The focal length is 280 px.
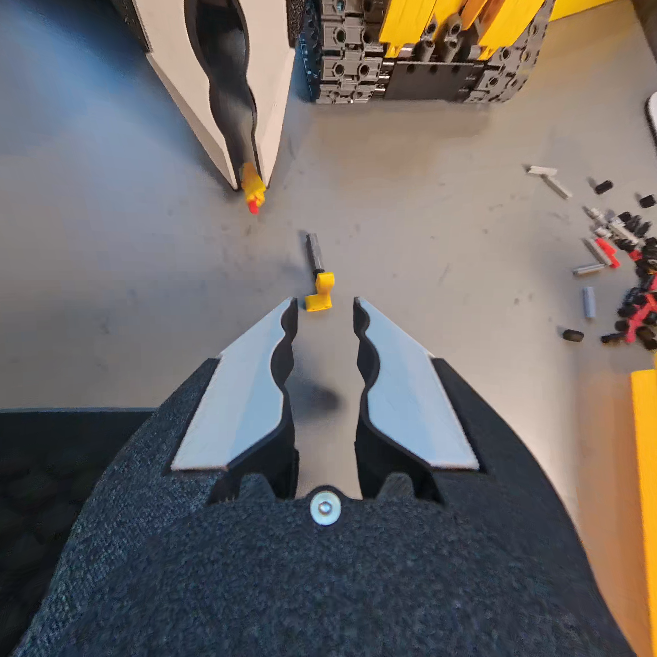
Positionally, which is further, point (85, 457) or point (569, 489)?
point (569, 489)

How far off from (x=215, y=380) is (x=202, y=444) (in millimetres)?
22

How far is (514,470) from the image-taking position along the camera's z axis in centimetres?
6.2

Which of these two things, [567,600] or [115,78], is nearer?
[567,600]

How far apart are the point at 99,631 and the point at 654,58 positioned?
20.57 inches

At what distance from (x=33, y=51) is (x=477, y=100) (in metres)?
0.301

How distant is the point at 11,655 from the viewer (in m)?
0.105

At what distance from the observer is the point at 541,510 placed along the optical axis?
5.5 centimetres

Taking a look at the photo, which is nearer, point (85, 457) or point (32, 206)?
point (85, 457)

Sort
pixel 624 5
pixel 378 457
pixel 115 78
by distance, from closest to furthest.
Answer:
pixel 378 457
pixel 115 78
pixel 624 5

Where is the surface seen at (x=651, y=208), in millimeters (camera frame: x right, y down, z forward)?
(268, -99, 230)

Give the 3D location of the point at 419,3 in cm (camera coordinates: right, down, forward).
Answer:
(4.7, -16.7, 14.3)

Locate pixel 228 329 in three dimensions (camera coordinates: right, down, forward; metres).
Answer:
(-0.058, 0.001, 0.160)

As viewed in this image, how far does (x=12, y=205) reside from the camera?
0.155m

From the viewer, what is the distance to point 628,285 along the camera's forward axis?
21.1cm

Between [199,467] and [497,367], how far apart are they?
182 millimetres

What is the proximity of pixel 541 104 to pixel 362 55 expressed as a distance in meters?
0.178

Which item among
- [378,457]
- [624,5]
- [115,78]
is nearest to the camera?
[378,457]

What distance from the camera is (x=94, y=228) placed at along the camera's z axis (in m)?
0.160

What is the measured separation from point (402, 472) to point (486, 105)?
0.951 feet

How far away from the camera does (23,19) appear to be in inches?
7.01

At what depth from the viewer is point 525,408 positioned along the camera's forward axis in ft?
0.581

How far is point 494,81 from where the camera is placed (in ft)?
0.642
